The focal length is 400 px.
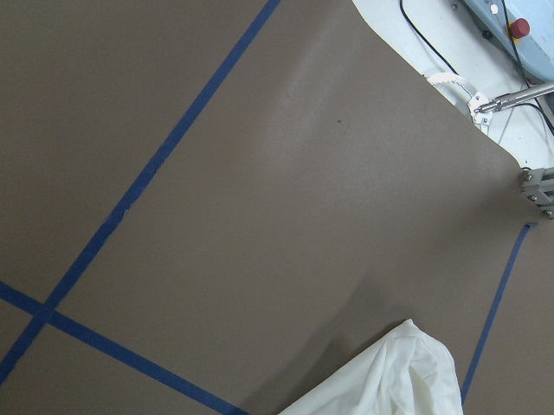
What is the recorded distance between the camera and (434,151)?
453 mm

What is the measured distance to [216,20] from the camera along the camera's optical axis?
367 mm

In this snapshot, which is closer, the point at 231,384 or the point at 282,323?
the point at 231,384

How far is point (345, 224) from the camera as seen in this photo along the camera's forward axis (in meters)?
0.397

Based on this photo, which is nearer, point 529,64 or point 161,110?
point 161,110

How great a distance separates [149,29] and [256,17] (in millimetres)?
103

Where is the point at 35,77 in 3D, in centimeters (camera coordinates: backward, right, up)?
(-30.4, -18.3, 10.1)

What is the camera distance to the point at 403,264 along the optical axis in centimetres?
42.0

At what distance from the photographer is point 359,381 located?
0.365 metres

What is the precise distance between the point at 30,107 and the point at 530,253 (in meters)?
0.550

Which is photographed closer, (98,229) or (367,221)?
(98,229)

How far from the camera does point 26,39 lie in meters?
0.304

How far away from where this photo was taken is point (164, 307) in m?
0.323

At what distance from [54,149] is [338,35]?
29.2 centimetres

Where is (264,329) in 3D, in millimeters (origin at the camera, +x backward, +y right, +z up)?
(-353, -11, -105)

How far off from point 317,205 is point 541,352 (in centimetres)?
34.7

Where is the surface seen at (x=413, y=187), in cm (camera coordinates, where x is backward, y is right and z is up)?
(-43.5, 14.7, 2.5)

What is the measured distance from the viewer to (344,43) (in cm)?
42.0

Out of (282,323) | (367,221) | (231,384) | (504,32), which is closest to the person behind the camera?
(231,384)

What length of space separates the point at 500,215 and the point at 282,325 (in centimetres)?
30.6

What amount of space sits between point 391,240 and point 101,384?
11.51 inches

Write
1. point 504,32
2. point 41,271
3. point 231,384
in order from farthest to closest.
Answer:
1. point 504,32
2. point 231,384
3. point 41,271

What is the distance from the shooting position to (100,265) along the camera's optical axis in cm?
30.8
